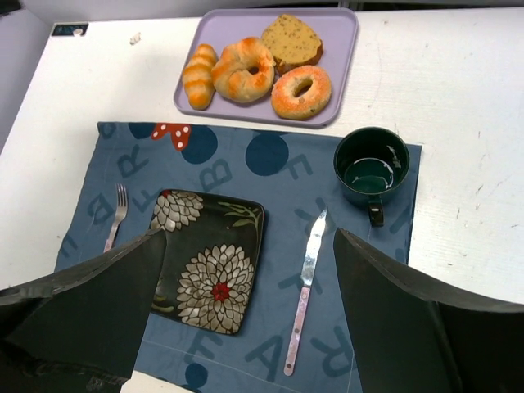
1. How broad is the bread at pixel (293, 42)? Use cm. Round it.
8 centimetres
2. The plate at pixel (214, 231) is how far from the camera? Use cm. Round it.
50 centimetres
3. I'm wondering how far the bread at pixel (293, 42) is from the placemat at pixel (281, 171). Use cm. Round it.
22 centimetres
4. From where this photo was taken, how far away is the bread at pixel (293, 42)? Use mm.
535 millimetres
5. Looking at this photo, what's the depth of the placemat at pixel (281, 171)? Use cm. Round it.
51 centimetres
